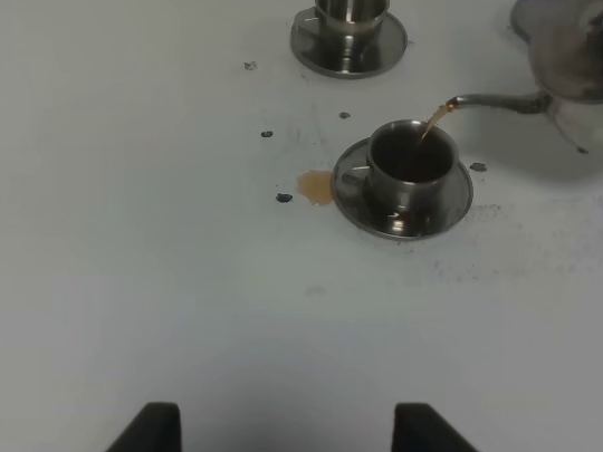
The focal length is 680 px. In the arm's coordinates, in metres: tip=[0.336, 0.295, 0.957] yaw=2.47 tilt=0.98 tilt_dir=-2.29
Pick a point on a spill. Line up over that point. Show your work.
Spill: pixel (314, 188)
Going straight down, the gripper lands: below the picture
Offset right in the picture: about 0.043 m
Offset up in the picture: about 0.251 m
Picture right, in the arm's axes = (cos(yaw), sin(yaw)) = (cos(2.47), sin(2.47)) = (-0.783, 0.622)
Picture up, in the arm's axes = (-sin(yaw), cos(yaw)) = (-0.622, -0.783)
Move = offset right * picture right + offset up * picture up = 0.043 * (-0.783, 0.622) + 0.251 * (-0.622, -0.783) = (-0.190, -0.170) m
Goal = tip + move = (0.336, 0.295) + (-0.190, -0.170) = (0.146, 0.125) m
Distance to move = sqrt((-0.190)^2 + (-0.170)^2) = 0.255 m
Lined up already (within 0.02 m)? 0.255 >= 0.02, so no
